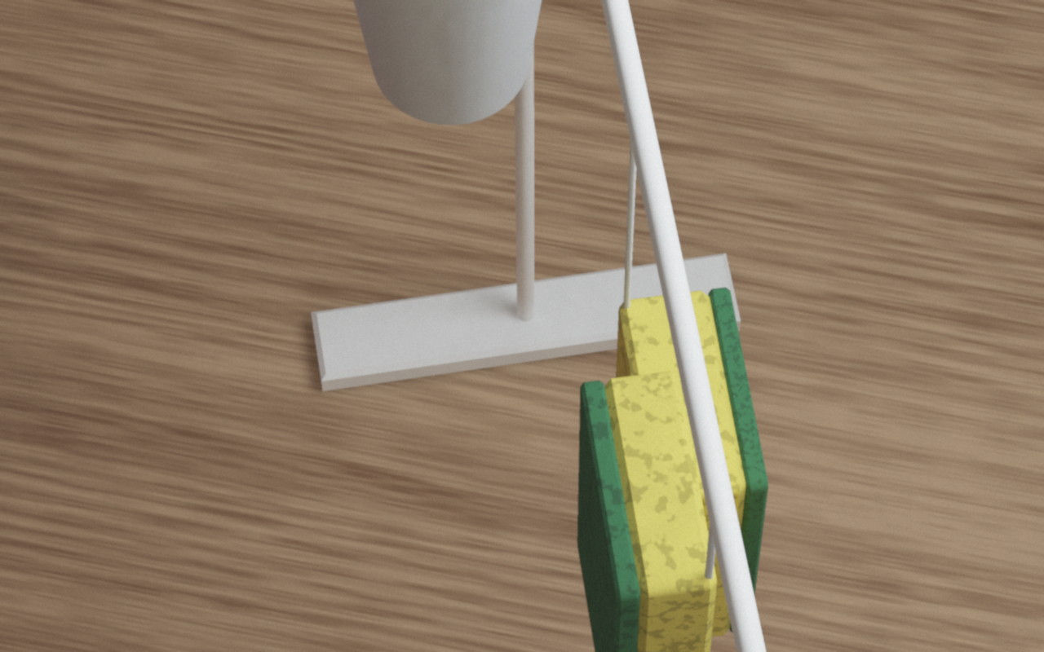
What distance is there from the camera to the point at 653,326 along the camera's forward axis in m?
0.994

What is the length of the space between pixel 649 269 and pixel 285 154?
0.154 m

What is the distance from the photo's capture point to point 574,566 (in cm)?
132.8

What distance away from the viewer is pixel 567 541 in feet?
4.373

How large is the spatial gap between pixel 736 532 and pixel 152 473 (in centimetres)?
53.8

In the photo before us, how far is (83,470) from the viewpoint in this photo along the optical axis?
1348mm

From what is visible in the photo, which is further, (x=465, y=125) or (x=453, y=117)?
(x=465, y=125)

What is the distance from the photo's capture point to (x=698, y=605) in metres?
0.902

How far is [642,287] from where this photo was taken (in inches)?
53.99

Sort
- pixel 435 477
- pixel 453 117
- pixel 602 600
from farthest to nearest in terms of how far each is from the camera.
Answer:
1. pixel 435 477
2. pixel 453 117
3. pixel 602 600

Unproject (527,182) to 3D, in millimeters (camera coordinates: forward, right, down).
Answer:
(1276, 2, -51)

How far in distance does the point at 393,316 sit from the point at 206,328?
0.073m

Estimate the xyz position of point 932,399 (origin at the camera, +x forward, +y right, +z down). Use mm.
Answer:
(1361, 155, 28)

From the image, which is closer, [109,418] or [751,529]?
[751,529]

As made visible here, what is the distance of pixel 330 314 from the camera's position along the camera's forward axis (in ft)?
4.482

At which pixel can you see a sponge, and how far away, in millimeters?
(642,519), 902 millimeters

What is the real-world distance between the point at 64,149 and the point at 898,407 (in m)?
0.341

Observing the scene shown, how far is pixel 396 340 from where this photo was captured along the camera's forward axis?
53.57 inches
